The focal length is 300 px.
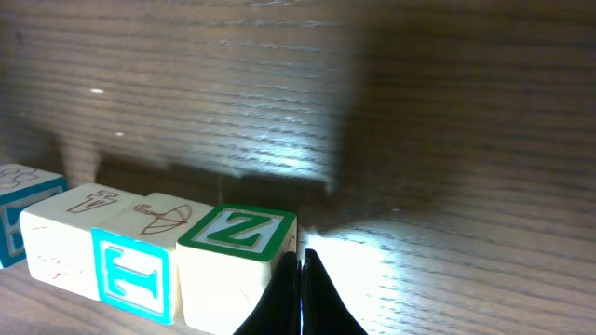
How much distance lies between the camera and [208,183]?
4.47 inches

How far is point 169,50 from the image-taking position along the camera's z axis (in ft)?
0.333

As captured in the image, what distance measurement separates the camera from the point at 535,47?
0.247 ft

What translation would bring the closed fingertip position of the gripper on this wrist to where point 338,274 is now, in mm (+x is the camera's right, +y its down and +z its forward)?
(16, 5, 15)

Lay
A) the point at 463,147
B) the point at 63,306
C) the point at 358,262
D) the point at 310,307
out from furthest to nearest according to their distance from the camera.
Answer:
1. the point at 63,306
2. the point at 358,262
3. the point at 463,147
4. the point at 310,307

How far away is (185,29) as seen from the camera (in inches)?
3.85

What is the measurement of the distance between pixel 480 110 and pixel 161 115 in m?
0.104

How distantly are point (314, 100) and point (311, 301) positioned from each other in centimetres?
5.8

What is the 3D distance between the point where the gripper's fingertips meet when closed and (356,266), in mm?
25

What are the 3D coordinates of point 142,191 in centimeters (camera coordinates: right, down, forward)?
(-6.3, 1.0, 12.3)

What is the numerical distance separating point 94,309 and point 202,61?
14.3 cm

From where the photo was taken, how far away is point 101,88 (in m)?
0.113

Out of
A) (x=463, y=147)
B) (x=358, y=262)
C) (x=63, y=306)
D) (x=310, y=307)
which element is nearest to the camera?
(x=310, y=307)

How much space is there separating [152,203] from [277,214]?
0.157ft

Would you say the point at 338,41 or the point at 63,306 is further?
the point at 63,306

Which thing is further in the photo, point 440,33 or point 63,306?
point 63,306

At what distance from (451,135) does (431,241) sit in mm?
35

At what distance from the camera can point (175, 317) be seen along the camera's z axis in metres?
0.098

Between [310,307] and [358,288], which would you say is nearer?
[310,307]

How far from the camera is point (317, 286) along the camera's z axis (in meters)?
0.069

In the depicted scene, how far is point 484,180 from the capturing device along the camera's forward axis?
0.288 ft

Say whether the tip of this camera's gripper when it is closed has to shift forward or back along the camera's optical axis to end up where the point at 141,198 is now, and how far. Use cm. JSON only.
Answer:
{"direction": "forward", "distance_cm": 1.9}

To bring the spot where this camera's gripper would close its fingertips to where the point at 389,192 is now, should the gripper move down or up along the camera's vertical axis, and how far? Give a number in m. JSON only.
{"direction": "up", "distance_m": 0.027}

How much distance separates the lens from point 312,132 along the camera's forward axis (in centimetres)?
9.7

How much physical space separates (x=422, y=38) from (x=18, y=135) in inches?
6.56

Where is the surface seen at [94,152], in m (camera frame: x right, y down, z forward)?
(-0.083, -0.006, 0.124)

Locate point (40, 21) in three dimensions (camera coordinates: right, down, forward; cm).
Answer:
(-9.5, -5.4, 11.2)
